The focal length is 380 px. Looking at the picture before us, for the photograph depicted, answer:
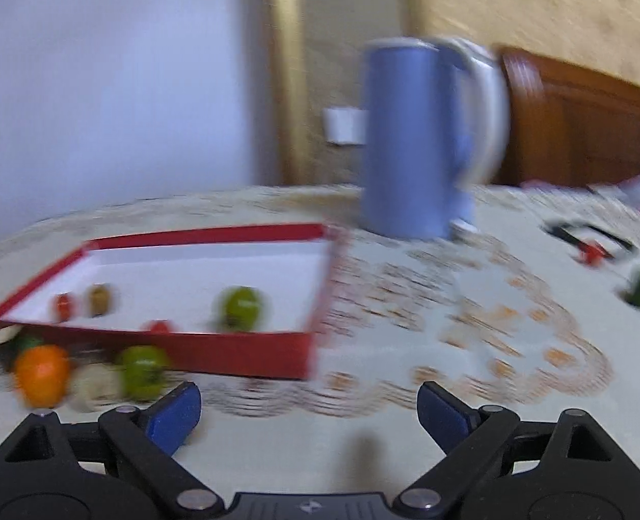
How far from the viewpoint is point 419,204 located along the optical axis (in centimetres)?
41.2

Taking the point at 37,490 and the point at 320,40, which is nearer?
the point at 37,490

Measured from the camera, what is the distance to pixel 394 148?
0.401 m

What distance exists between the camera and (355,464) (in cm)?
16.2

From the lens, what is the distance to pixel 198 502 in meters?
0.051

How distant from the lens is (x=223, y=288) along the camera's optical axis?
13.25 inches

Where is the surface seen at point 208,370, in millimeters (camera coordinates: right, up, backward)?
(-71, -69, -228)

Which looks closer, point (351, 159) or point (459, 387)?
point (459, 387)

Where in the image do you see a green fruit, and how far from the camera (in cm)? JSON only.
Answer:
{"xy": [240, 307], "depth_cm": 25.5}

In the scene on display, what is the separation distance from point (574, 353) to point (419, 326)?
118 millimetres

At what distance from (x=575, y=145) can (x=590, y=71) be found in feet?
0.982

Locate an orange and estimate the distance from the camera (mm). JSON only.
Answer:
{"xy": [42, 375], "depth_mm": 187}

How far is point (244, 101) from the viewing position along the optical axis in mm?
952

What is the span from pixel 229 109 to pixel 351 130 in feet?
1.091

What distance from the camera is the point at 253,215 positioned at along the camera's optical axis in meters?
0.548

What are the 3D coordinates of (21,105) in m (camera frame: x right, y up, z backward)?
(-0.907, 0.507, -0.838)

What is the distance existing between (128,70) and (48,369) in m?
0.978

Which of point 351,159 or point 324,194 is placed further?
point 351,159

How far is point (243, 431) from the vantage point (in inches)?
7.32

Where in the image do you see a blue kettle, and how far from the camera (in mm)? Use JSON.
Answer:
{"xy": [416, 140], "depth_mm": 390}
